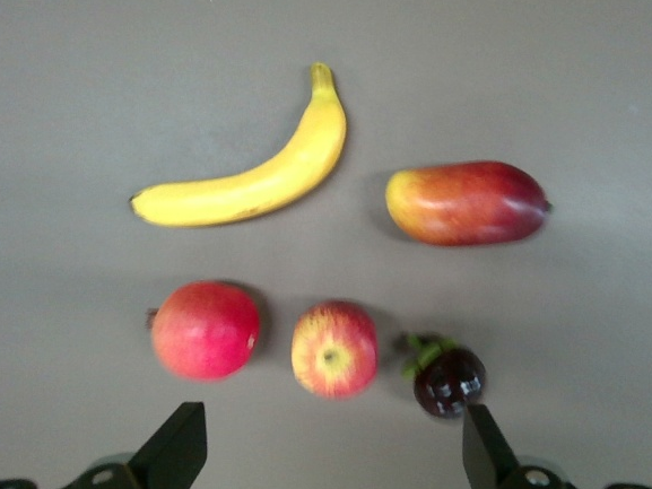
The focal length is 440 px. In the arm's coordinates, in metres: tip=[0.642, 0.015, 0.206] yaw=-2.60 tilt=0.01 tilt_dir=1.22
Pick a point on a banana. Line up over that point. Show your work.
Banana: pixel (211, 201)
Going straight down, the gripper lands at: (350, 326)
Error right in the image ≈ -0.103 m
Error up in the image ≈ 0.094 m
Image right, in the arm's axes = (cos(yaw), sin(yaw)) = (cos(-2.60), sin(-2.60)) = (-0.857, -0.516)
Image up, in the arm's axes = (-sin(yaw), cos(yaw)) = (0.516, -0.857)
Move = error right × image right + error up × image up = -0.103 × (-0.857, -0.516) + 0.094 × (0.516, -0.857) = (0.137, -0.027) m
New position = tip + move = (0.642, 0.015) + (0.137, -0.027) = (0.779, -0.012) m
Distance to move = √(0.137² + (-0.027)²) = 0.140 m
Lined up already (within 0.02 m)? 0.140 ≥ 0.02, so no
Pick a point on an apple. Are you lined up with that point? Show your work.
Apple: pixel (333, 352)
Going straight down, the gripper lands at: (350, 326)
Error right in the image ≈ -0.011 m
Error up in the image ≈ -0.019 m
Image right, in the arm's axes = (cos(yaw), sin(yaw)) = (cos(-2.60), sin(-2.60)) = (-0.857, -0.516)
Image up, in the arm's axes = (-sin(yaw), cos(yaw)) = (0.516, -0.857)
Move = error right × image right + error up × image up = -0.011 × (-0.857, -0.516) + (-0.019) × (0.516, -0.857) = (0.000, 0.022) m
New position = tip + move = (0.642, 0.015) + (0.000, 0.022) = (0.642, 0.037) m
Distance to move = √(0.000² + 0.022²) = 0.022 m
Lined up (within 0.02 m)? 0.022 ≥ 0.02, so no
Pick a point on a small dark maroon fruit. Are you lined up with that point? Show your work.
Small dark maroon fruit: pixel (446, 370)
Going straight down, the gripper lands at: (350, 326)
Error right in the image ≈ 0.074 m
Error up in the image ≈ -0.040 m
Image right, in the arm's axes = (cos(yaw), sin(yaw)) = (cos(-2.60), sin(-2.60)) = (-0.857, -0.516)
Image up, in the arm's axes = (-sin(yaw), cos(yaw)) = (0.516, -0.857)
Move = error right × image right + error up × image up = 0.074 × (-0.857, -0.516) + (-0.040) × (0.516, -0.857) = (-0.084, -0.004) m
New position = tip + move = (0.642, 0.015) + (-0.084, -0.004) = (0.558, 0.011) m
Distance to move = √((-0.084)² + (-0.004)²) = 0.084 m
Lined up (within 0.02 m)? 0.084 ≥ 0.02, so no
